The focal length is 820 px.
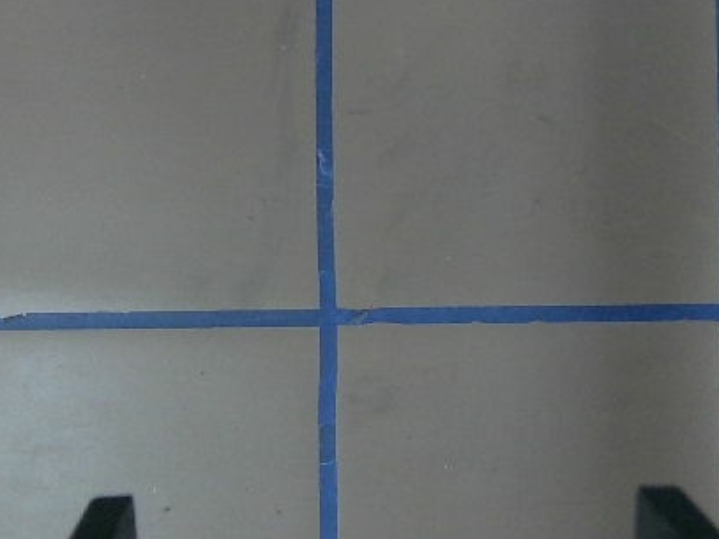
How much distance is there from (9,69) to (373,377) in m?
0.278

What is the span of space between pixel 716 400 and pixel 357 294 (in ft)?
0.726

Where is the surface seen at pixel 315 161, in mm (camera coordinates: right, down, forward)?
(-26, -63, 478)

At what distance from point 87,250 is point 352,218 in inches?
6.12

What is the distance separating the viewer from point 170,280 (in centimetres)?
47.6

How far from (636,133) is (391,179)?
0.148m

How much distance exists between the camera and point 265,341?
48.2cm

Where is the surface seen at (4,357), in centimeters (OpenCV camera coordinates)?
(-20.6, 5.1, 47.2)

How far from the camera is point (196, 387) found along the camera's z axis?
0.481 meters

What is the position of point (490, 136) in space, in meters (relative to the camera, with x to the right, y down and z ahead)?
(0.077, -0.078, 0.484)

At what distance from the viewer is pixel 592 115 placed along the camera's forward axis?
488 millimetres

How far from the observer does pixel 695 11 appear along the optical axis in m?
0.489

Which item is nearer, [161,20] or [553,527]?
[161,20]

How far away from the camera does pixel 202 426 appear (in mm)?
482

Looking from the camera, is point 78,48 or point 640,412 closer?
point 78,48

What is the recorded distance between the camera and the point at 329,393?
486mm

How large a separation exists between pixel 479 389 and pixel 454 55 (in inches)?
7.75

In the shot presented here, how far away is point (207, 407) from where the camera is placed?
48.2 cm

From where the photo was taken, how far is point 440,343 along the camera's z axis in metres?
0.489

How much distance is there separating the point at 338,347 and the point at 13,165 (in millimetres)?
217

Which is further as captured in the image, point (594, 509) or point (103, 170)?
point (594, 509)
